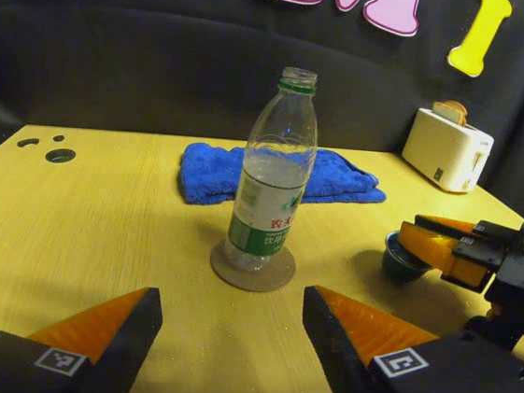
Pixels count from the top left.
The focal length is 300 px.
Vertical direction in the photo, the coaster located at [269, 278] to the blue towel located at [211, 166]: up.
Sliding the coaster located at [269, 278] over to the bottle would move it in the image in this vertical direction: up.
the depth move for the coaster located at [269, 278] to reach the blue towel located at [211, 166], relative to the camera, is farther
toward the bottle, the camera-relative depth direction for the blue towel located at [211, 166]: closer
